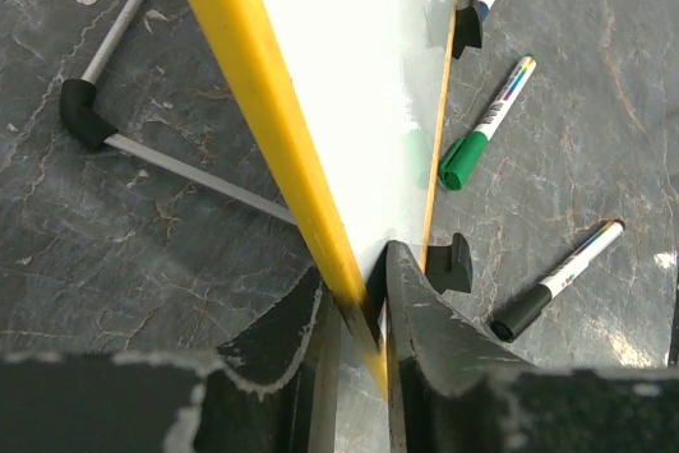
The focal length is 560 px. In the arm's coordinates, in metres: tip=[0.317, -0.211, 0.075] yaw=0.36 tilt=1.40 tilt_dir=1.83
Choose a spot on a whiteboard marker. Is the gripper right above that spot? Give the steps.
Whiteboard marker: pixel (521, 313)
Spot straight below the gripper: (362, 255)
Gap right in the picture ≈ 0.123 m
Gap up in the picture ≈ 0.018 m, ignoring height (the point only appears below the landing spot because of the viewpoint)
Picture right, in the arm's axes = (cos(yaw), sin(yaw)) = (cos(0.36), sin(0.36)) = (0.936, 0.352)
Picture up, in the arm's axes = (-sin(yaw), cos(yaw)) = (-0.352, 0.936)
Move = gap right * picture right + gap up * picture up = 0.123 * (0.936, 0.352) + 0.018 * (-0.352, 0.936) = (0.109, 0.060) m
New position = tip + move = (0.317, -0.211) + (0.109, 0.060) = (0.426, -0.151) m
Distance to move = sqrt(0.109^2 + 0.060^2) = 0.124 m
Lined up (within 0.02 m)? 0.124 >= 0.02, so no
